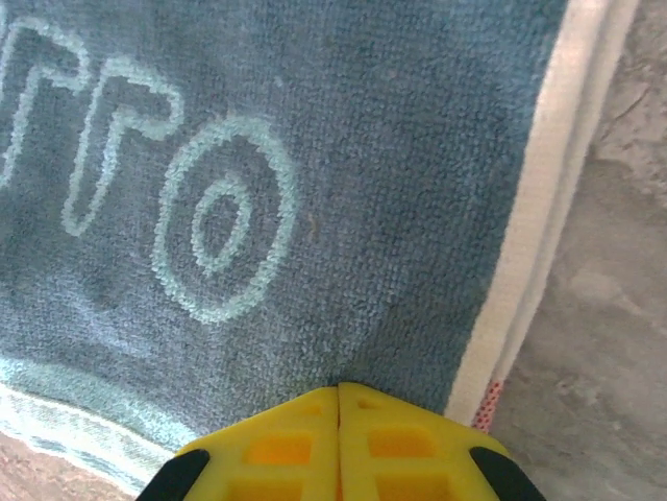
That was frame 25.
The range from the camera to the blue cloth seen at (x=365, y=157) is 8.5cm.
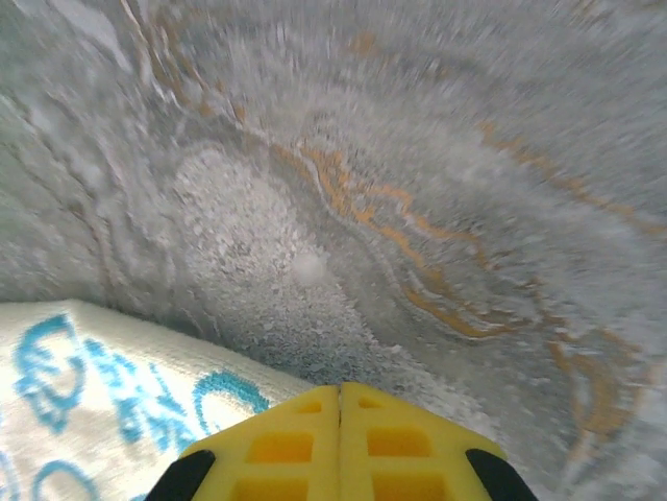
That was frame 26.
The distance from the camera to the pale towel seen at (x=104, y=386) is 16.8cm.
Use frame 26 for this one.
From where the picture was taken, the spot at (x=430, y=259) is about 12.5cm away.
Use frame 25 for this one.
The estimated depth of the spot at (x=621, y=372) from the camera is 7.7cm.
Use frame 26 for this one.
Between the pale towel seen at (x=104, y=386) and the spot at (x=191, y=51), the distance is 13.8cm.
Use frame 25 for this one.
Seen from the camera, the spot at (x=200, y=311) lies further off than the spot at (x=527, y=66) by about 2.8cm.
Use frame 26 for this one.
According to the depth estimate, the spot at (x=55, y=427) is 18.5cm from the camera.
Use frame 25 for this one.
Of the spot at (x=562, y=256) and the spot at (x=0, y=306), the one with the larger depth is the spot at (x=0, y=306).
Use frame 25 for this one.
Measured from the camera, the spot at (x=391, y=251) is 8.5cm away.
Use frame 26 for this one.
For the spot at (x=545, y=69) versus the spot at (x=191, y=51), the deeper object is the spot at (x=191, y=51).
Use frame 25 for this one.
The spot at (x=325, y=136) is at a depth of 8.8cm.
